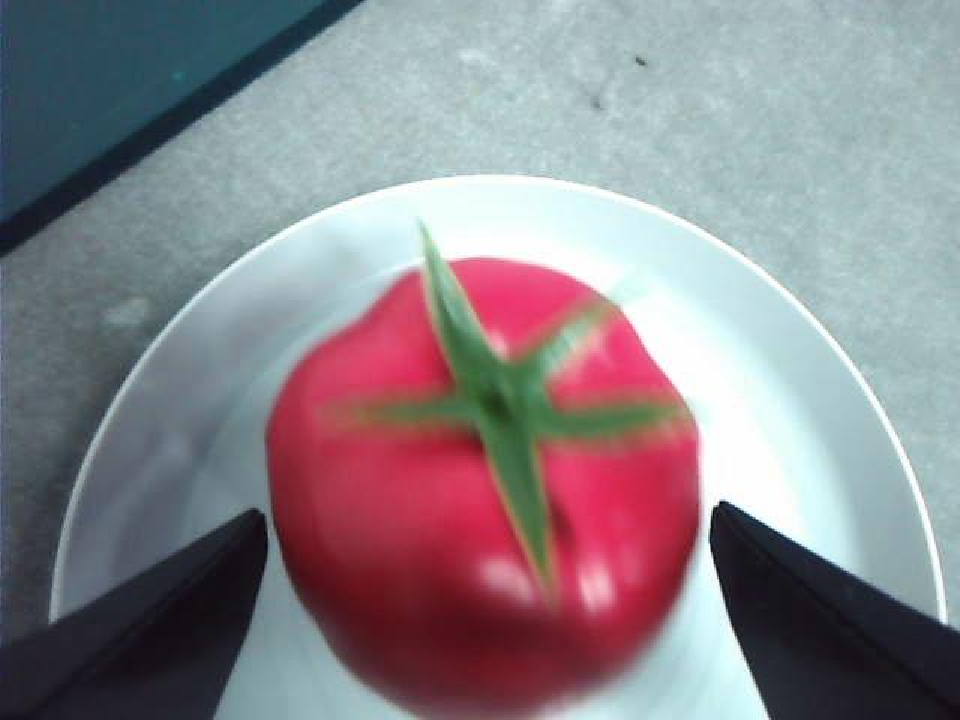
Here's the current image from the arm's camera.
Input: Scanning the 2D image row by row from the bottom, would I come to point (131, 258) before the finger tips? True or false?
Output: false
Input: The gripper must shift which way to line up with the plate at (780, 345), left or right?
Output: right
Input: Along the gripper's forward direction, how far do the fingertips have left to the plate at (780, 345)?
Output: 63 mm
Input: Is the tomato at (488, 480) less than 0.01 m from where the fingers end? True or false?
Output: false
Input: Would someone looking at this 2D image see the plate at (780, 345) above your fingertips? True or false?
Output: true
